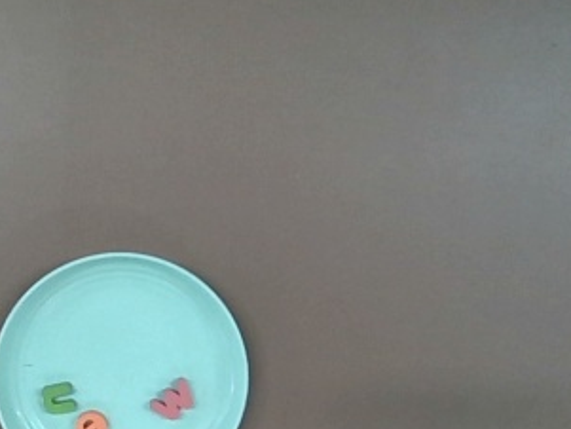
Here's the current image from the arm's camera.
Query: Tell me if the surface at x=12, y=382 is beyond 53 inches from the camera. (yes/no)
Result: No.
Query: distance camera the surface at x=131, y=10
Report lengths in inches. Reply in plain English.
Result: Along the camera's viewing axis, the surface at x=131, y=10 is 22.3 inches out.
Query: what is distance of the surface at x=6, y=196 to the camera
Report lengths in inches. Reply in plain English.
Result: The estimated depth of the surface at x=6, y=196 from the camera is 21.8 inches.
Query: what is distance of the surface at x=488, y=268 to the camera
Report lengths in inches. Reply in plain English.
Result: The depth of the surface at x=488, y=268 is 24.5 inches.
